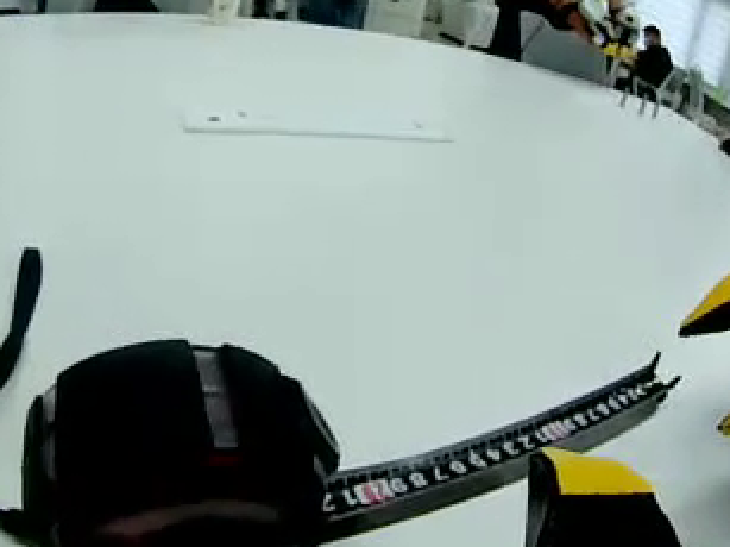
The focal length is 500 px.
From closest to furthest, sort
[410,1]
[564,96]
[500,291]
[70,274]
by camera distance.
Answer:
[70,274] < [500,291] < [564,96] < [410,1]

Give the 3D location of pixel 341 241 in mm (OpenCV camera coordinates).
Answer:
(-16, -21, 338)

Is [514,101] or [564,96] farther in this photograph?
[564,96]

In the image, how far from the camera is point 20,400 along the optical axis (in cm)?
17.4

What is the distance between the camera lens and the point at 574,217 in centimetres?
47.6

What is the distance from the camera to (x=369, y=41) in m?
0.989

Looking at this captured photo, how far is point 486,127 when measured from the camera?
0.651 meters

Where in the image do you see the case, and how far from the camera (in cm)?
(181,457), 9.7 cm

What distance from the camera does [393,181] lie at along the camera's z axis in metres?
0.434

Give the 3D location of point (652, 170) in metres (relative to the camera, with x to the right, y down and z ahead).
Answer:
(0.505, -0.160, 0.754)

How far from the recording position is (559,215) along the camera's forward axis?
1.554 ft

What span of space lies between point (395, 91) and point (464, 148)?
191 millimetres

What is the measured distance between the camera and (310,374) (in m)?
0.238

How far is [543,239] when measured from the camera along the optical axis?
419 millimetres

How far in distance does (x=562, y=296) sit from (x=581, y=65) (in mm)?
1320

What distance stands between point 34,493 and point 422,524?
0.146m

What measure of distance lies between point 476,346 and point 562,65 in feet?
4.487

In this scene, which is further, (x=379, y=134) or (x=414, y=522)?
(x=379, y=134)
